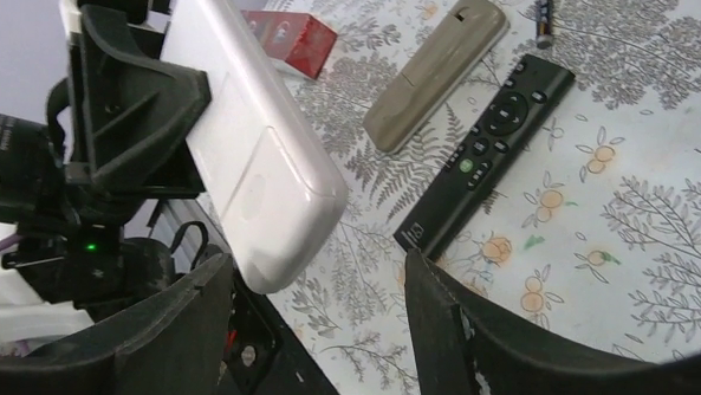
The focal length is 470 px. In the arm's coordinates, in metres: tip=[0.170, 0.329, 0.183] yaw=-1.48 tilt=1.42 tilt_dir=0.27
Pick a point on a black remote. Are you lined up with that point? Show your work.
Black remote: pixel (537, 85)
Where the gripper would land if lowered vertically: (318, 265)
Gap right in the image ≈ 0.029 m
Gap up in the image ≈ 0.143 m
Image right, in the arm's axes = (cos(yaw), sin(yaw)) = (cos(-1.48), sin(-1.48)) = (0.091, -0.996)
Image up, in the arm's axes = (-sin(yaw), cos(yaw)) = (0.996, 0.091)
Move = gap right * image right + gap up * image up = 0.029 * (0.091, -0.996) + 0.143 * (0.996, 0.091) = (0.145, -0.016) m
New position = tip + move = (0.170, 0.329) + (0.145, -0.016) = (0.315, 0.313) m
Distance to move = sqrt(0.145^2 + (-0.016)^2) = 0.146 m
Lined up (within 0.02 m)? 0.146 >= 0.02, so no
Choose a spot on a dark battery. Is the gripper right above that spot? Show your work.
Dark battery: pixel (544, 5)
Where the gripper would land if lowered vertically: (318, 265)
Gap right in the image ≈ 0.045 m
Gap up in the image ≈ 0.204 m
Image right, in the arm's axes = (cos(yaw), sin(yaw)) = (cos(-1.48), sin(-1.48)) = (0.091, -0.996)
Image up, in the arm's axes = (-sin(yaw), cos(yaw)) = (0.996, 0.091)
Move = gap right * image right + gap up * image up = 0.045 * (0.091, -0.996) + 0.204 * (0.996, 0.091) = (0.207, -0.026) m
New position = tip + move = (0.170, 0.329) + (0.207, -0.026) = (0.377, 0.303) m
Distance to move = sqrt(0.207^2 + (-0.026)^2) = 0.209 m
Lined up (within 0.02 m)? 0.209 >= 0.02, so no
